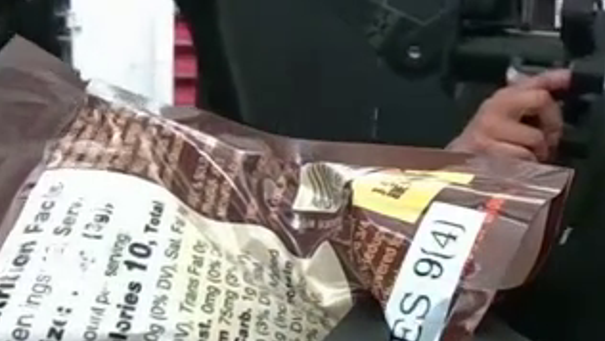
**Give me the range from the camera to the brown packet at pixel (180, 284).
1. 11.7 centimetres
2. 22.3 centimetres**
1

**Give me the range from the camera to the point at (121, 2).
1. 365.3 centimetres
2. 626.3 centimetres**
1

**Give me the range from the camera to the point at (477, 257).
1. 4.5 centimetres
2. 9.7 centimetres**
2

**Give me the range from the camera to the point at (94, 104).
1. 29.2 centimetres
2. 14.9 centimetres**
2

